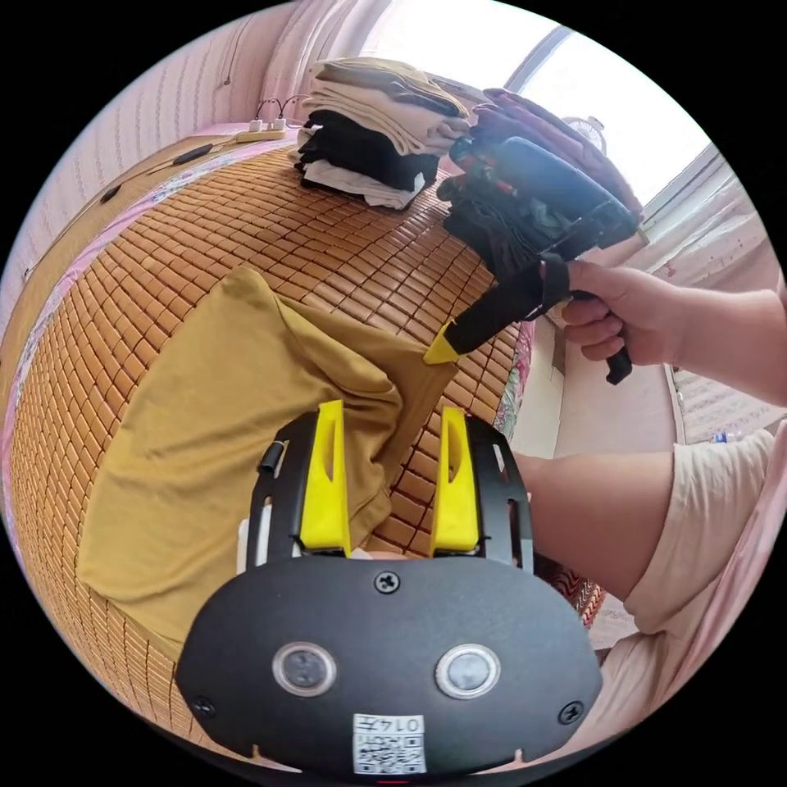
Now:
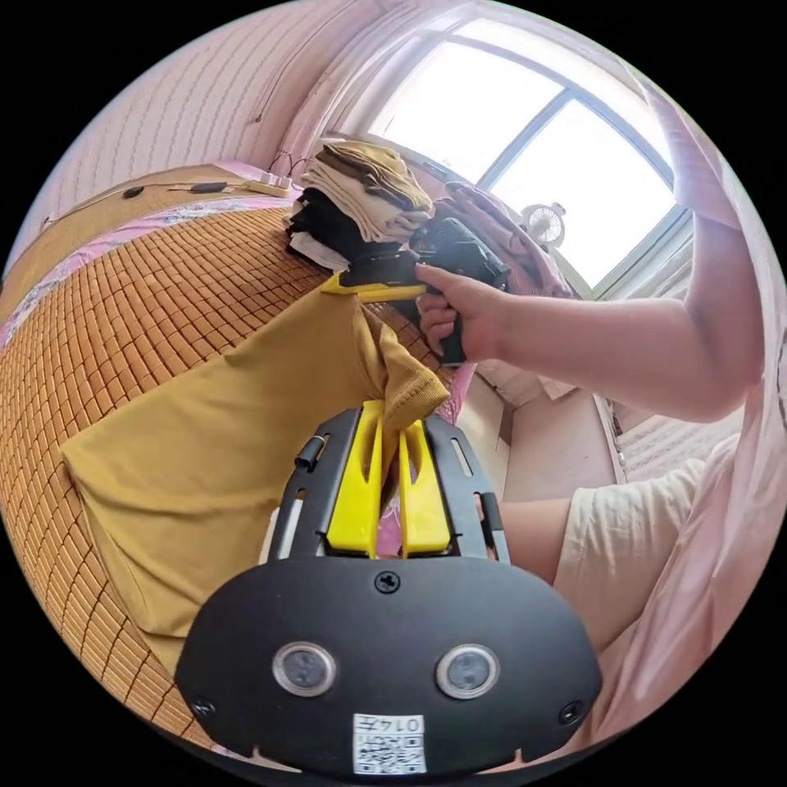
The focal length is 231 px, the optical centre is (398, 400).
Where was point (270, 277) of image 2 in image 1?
[290, 217]
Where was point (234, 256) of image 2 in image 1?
[242, 205]
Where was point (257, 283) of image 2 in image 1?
[276, 227]
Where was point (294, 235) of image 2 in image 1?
[308, 167]
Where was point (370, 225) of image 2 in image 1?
[405, 135]
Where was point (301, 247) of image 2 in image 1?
[319, 178]
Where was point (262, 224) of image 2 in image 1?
[265, 167]
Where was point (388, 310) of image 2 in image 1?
[436, 233]
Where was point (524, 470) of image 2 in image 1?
[580, 402]
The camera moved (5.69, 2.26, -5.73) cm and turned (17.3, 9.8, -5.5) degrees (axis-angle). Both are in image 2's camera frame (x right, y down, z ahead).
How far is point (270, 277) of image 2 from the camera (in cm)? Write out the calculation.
Match in image 1: (290, 217)
Lens distortion: too large to triangulate
Depth ≈ 40.8 cm
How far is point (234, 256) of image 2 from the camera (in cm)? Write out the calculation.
Match in image 1: (242, 205)
Lens distortion: too large to triangulate
Depth ≈ 39.1 cm
